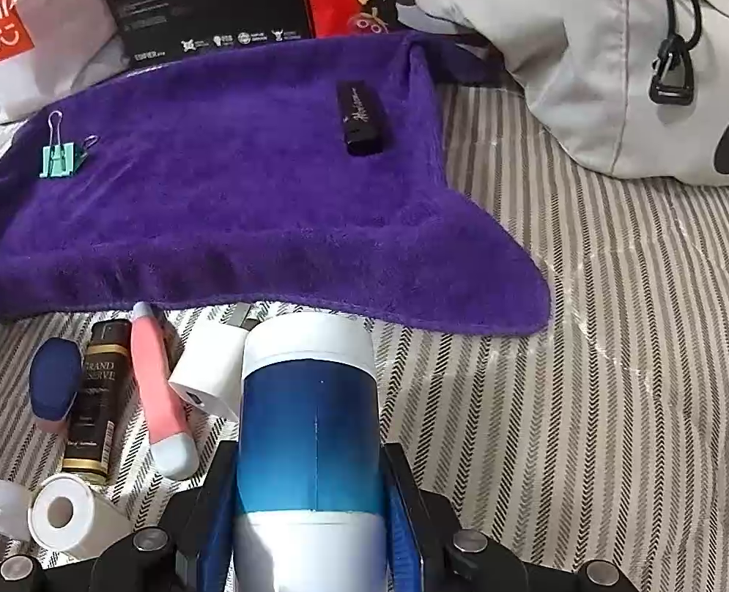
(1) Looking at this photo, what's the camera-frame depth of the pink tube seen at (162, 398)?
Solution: approx. 0.161 m
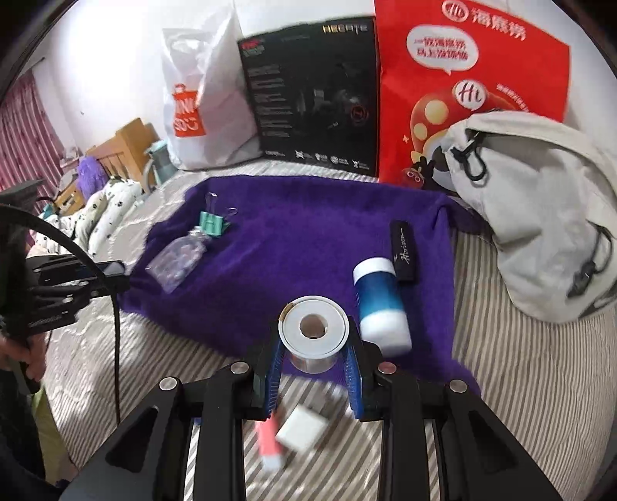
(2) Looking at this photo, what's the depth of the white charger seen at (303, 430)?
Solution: approx. 0.128 m
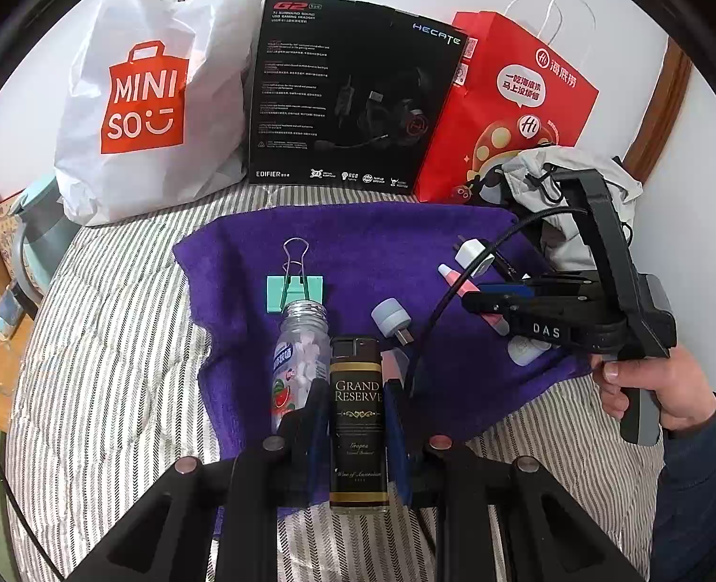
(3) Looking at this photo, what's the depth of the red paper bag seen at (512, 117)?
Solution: approx. 0.268 m
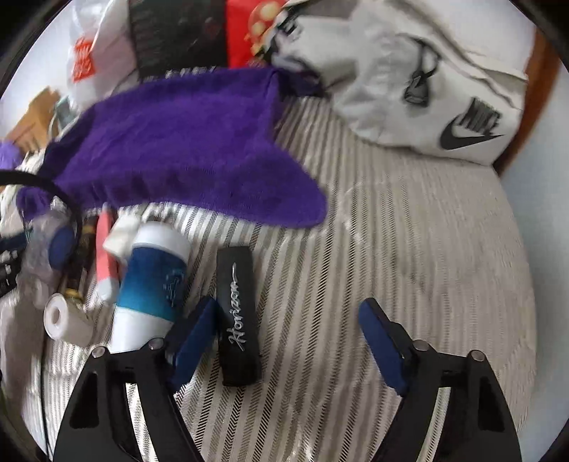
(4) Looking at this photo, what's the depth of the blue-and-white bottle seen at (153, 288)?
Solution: approx. 0.085 m
